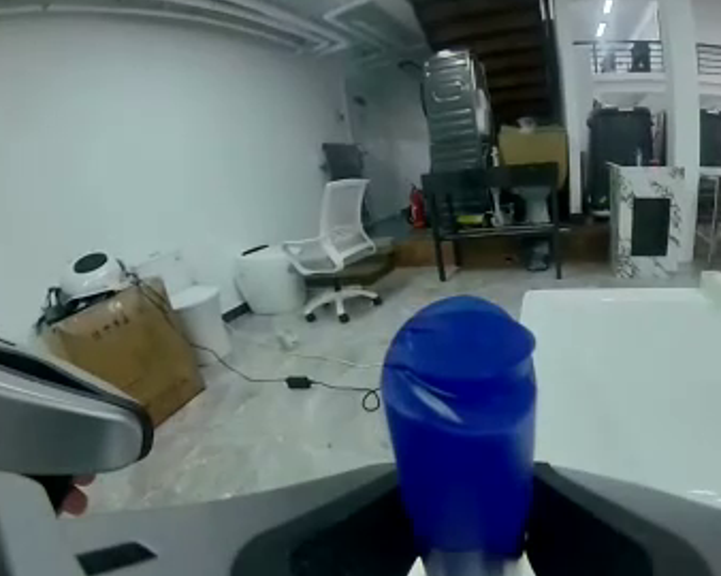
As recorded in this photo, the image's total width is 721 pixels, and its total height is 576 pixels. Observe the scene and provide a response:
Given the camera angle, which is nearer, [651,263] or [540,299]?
[540,299]

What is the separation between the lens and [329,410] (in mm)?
1404

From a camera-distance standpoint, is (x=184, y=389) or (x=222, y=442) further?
(x=184, y=389)

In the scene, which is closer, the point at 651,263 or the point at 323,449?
the point at 323,449

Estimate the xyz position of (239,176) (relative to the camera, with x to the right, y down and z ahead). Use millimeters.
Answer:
(-1158, -1030, 3115)

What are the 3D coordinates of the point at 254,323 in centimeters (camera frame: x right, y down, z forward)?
(-88.3, 28.2, 281.2)

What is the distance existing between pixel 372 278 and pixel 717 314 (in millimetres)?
2746

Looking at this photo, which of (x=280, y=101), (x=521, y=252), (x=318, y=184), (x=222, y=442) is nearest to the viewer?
(x=222, y=442)

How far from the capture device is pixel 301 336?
229.5 centimetres

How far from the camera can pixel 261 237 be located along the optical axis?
331.9 cm

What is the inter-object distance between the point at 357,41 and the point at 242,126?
176.9 centimetres

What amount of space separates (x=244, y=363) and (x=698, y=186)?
11.721 ft

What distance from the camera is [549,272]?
222.5 cm

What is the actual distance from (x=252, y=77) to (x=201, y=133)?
2.833ft

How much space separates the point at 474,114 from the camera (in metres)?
2.665

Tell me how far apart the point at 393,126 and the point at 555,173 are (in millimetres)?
3938

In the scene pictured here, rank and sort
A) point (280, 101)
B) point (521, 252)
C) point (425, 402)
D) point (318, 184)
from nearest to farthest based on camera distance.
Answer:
point (425, 402)
point (521, 252)
point (280, 101)
point (318, 184)

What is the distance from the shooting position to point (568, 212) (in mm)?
2448

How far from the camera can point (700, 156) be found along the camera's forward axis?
63.94 inches

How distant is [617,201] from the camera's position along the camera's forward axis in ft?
5.750

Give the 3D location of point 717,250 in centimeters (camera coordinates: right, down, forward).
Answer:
(280.3, -38.4, 156.1)

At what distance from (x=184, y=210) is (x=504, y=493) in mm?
3096

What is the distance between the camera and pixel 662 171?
1425 mm
